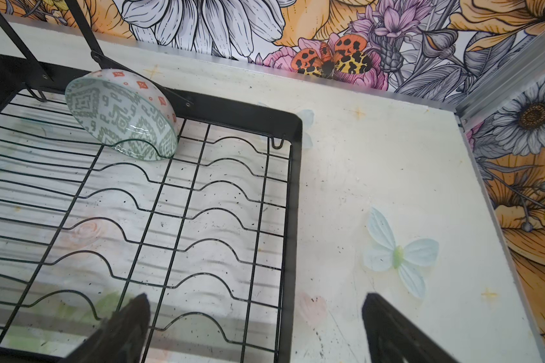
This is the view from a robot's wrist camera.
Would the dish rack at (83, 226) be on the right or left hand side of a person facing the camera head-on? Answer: right
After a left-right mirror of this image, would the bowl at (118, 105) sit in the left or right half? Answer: right
